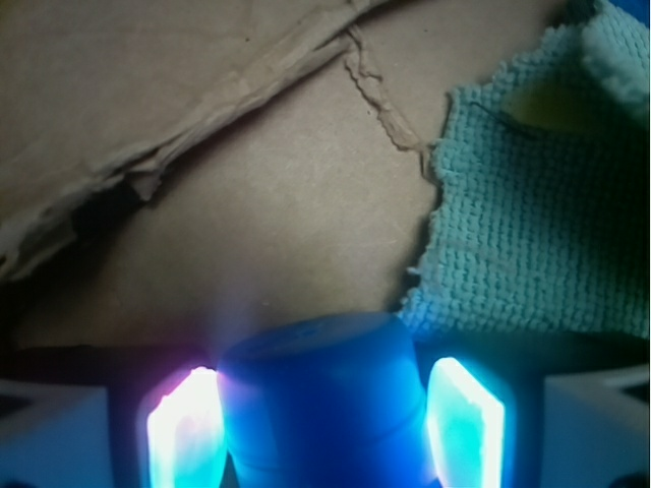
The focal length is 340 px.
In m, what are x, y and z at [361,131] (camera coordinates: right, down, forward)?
(0.014, -0.032, 0.090)

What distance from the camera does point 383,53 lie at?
0.089 metres

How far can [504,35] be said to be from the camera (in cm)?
9.4

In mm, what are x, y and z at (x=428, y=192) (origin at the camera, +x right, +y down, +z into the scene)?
(33, -16, 93)

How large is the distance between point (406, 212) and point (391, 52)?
0.144 feet

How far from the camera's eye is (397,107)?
8.9 centimetres

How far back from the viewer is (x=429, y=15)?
0.092 m

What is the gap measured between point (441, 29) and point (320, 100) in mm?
42

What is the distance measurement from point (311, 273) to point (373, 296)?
0.060 feet

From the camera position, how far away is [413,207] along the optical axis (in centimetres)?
9.2

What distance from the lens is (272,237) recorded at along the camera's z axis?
87mm

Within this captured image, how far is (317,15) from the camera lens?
8.4cm

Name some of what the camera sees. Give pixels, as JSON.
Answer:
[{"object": "teal cloth", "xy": [539, 224]}, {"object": "blue bottle", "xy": [319, 391]}]

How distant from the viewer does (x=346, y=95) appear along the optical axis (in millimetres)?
89
